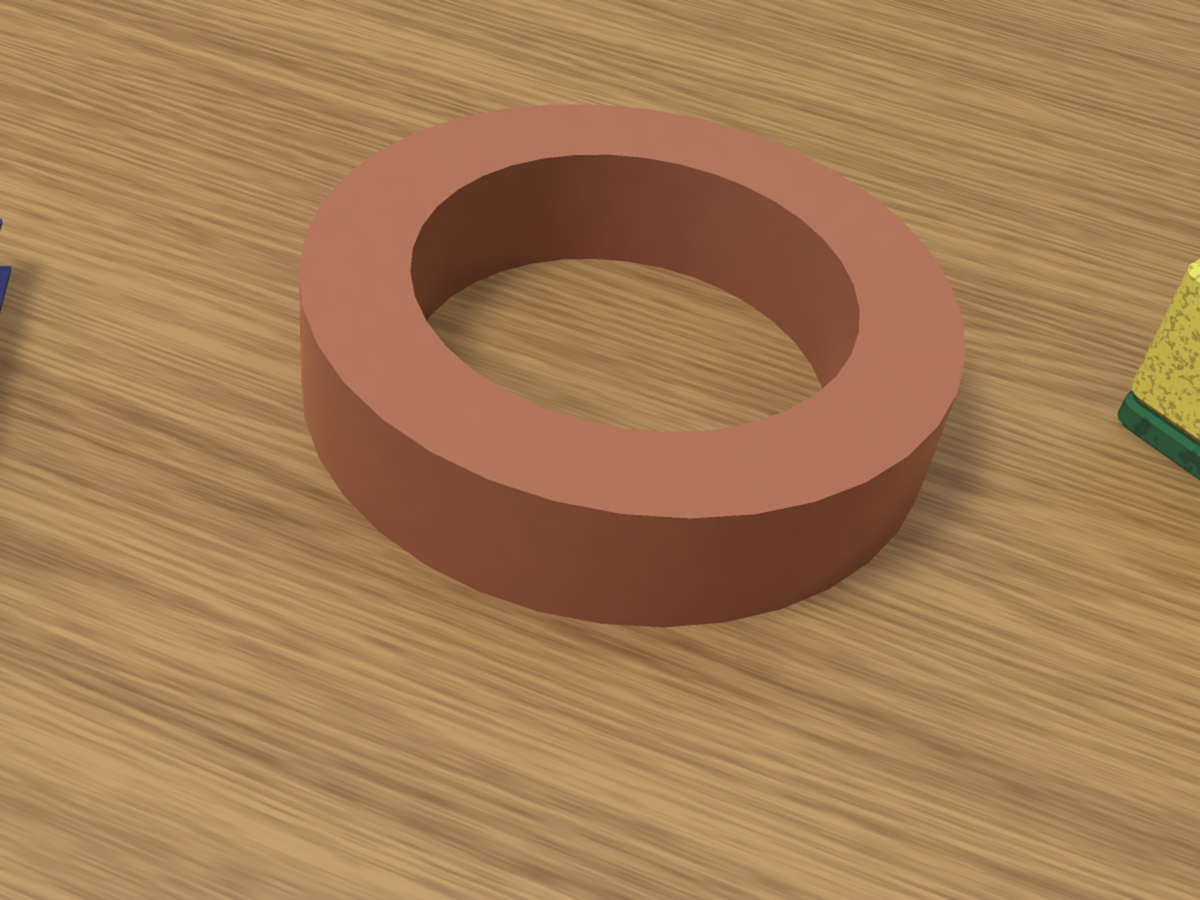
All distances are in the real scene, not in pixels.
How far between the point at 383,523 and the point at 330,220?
55mm

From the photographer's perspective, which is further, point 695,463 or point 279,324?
point 279,324

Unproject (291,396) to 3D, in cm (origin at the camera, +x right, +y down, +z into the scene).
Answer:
(-5.3, -0.9, 25.2)

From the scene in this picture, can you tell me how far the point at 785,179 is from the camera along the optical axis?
0.28 meters

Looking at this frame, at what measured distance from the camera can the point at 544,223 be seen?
282 mm

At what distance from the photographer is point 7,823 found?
0.19m

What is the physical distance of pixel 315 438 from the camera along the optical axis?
0.24m

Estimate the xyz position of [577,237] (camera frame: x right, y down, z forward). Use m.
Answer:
(-0.004, -0.041, 0.287)

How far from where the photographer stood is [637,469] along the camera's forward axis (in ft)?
0.70

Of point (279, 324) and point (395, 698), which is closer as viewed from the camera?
point (395, 698)

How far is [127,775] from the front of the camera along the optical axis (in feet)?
0.64

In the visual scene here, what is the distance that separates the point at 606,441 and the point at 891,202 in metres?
0.13

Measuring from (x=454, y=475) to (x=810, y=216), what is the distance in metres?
0.09

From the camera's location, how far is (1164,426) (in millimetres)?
266

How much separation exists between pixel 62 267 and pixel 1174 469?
0.21 metres

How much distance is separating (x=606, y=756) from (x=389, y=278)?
0.09 m

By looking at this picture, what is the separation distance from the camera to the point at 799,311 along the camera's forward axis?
0.28m

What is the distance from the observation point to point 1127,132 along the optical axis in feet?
1.17

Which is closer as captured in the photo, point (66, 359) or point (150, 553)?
point (150, 553)

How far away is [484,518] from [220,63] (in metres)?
0.16

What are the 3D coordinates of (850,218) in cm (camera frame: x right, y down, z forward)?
(4.6, -4.2, 27.0)
